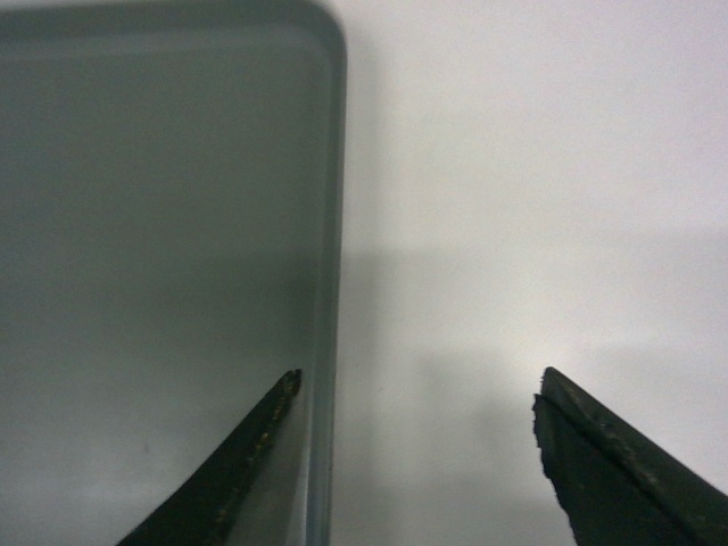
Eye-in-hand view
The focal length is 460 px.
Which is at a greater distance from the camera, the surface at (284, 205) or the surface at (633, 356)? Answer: the surface at (284, 205)
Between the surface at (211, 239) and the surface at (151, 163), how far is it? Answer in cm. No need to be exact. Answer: 5 centimeters
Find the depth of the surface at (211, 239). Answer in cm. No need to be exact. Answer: 18 centimeters
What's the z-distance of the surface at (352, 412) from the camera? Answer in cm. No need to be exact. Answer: 15 centimeters
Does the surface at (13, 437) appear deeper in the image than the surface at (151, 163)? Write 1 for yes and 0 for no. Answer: 0
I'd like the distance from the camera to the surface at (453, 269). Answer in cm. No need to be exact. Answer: 17 centimeters
